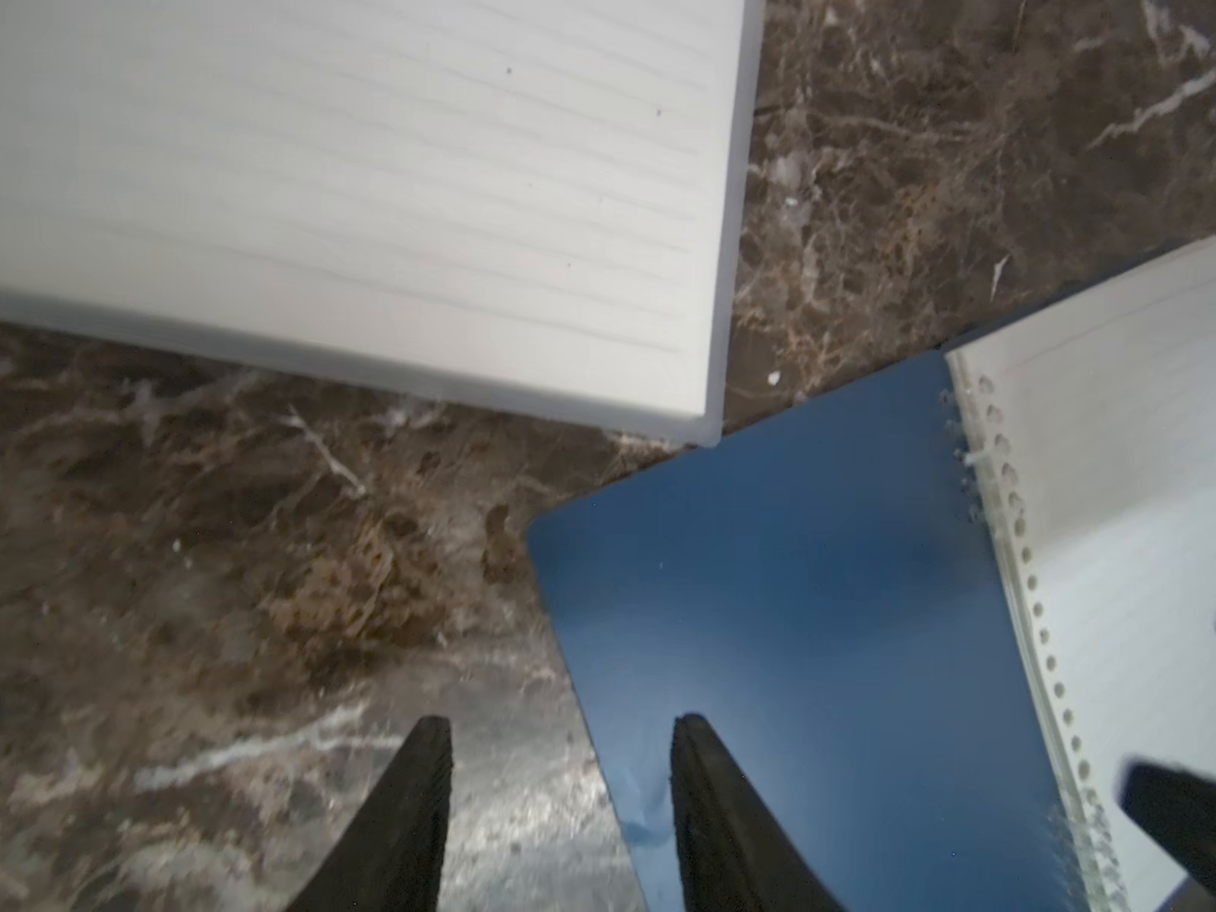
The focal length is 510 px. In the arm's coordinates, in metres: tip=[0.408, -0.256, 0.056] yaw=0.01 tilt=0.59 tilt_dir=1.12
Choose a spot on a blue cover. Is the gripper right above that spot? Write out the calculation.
Blue cover: pixel (770, 587)
Where the gripper would land: (516, 669)
Offset right in the picture ≈ 0.076 m
Offset up in the picture ≈ 0.016 m
Picture right, in the arm's axes = (cos(yaw), sin(yaw)) = (cos(0.01), sin(0.01)) = (1.000, 0.010)
Picture up, in the arm's axes = (-sin(yaw), cos(yaw)) = (-0.010, 1.000)
Move = offset right × picture right + offset up × picture up = 0.076 × (1.000, 0.010) + 0.016 × (-0.010, 1.000) = (0.076, 0.017) m
Target = tip + move = (0.408, -0.256) + (0.076, 0.017) = (0.484, -0.239) m
Distance to move = √(0.076² + 0.017²) = 0.078 m
Lined up (within 0.02 m)? 0.078 ≥ 0.02, so no
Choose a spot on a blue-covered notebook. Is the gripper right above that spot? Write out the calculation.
Blue-covered notebook: pixel (861, 584)
Where the gripper would land: (516, 669)
Offset right in the picture ≈ 0.110 m
Offset up in the picture ≈ 0.015 m
Picture right, in the arm's axes = (cos(yaw), sin(yaw)) = (cos(0.01), sin(0.01)) = (1.000, 0.010)
Picture up, in the arm's axes = (-sin(yaw), cos(yaw)) = (-0.010, 1.000)
Move = offset right × picture right + offset up × picture up = 0.110 × (1.000, 0.010) + 0.015 × (-0.010, 1.000) = (0.110, 0.016) m
Target = tip + move = (0.408, -0.256) + (0.110, 0.016) = (0.518, -0.240) m
Distance to move = √(0.110² + 0.016²) = 0.111 m
Lined up (within 0.02 m)? 0.111 ≥ 0.02, so no
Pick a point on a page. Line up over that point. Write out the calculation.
Page: pixel (1124, 403)
Where the gripper would land: (516, 669)
Offset right in the picture ≈ 0.221 m
Offset up in the picture ≈ 0.071 m
Picture right, in the arm's axes = (cos(yaw), sin(yaw)) = (cos(0.01), sin(0.01)) = (1.000, 0.010)
Picture up, in the arm's axes = (-sin(yaw), cos(yaw)) = (-0.010, 1.000)
Move = offset right × picture right + offset up × picture up = 0.221 × (1.000, 0.010) + 0.071 × (-0.010, 1.000) = (0.220, 0.073) m
Target = tip + move = (0.408, -0.256) + (0.220, 0.073) = (0.628, -0.183) m
Distance to move = √(0.220² + 0.073²) = 0.232 m
Already lined up (within 0.02 m)? 0.232 ≥ 0.02, so no
